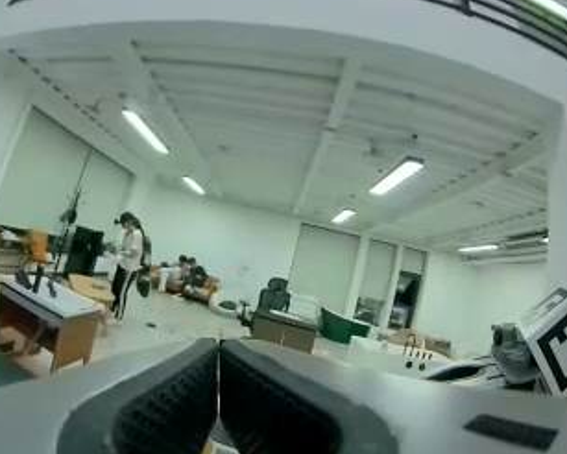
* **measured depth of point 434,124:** 2477 mm
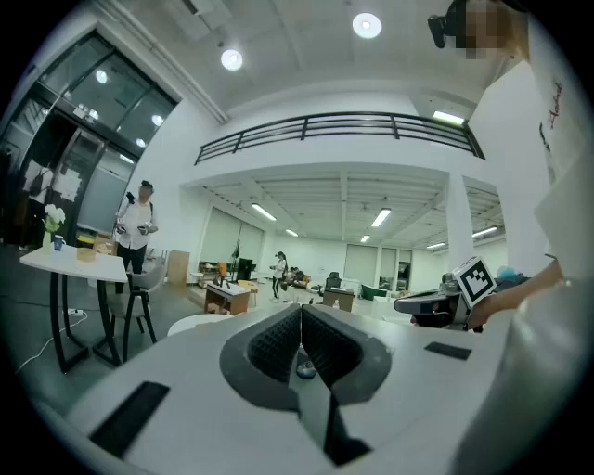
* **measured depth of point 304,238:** 6412 mm
